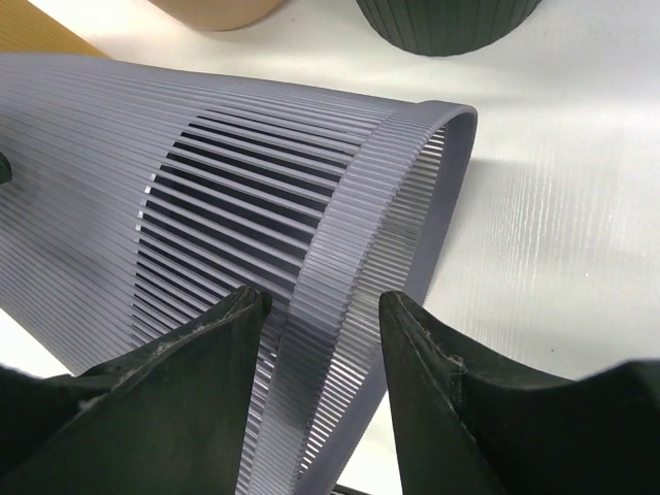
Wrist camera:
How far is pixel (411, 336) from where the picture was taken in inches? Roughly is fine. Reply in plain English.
Roughly 4 inches from the viewpoint.

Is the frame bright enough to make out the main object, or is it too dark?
It's bright enough, and the main object shows up clearly.

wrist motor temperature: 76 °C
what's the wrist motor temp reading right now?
The wrist motor is reading 76 °C.

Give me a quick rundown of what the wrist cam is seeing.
A large grey ribbed object with slotted sides and a curved rim lies across a pale surface, with the dark gripper fingers on either side of its rim. At the top edge there's part of a dark ribbed round object and a tan rounded one. A yellow-orange patch shows in the top left corner.

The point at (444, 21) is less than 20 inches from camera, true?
Yes

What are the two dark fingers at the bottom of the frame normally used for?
They're gripper fingers, used to grasp and hold objects.

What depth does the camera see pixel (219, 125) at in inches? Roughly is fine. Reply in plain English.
Close to 7 inches.

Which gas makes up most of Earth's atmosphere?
Nitrogen

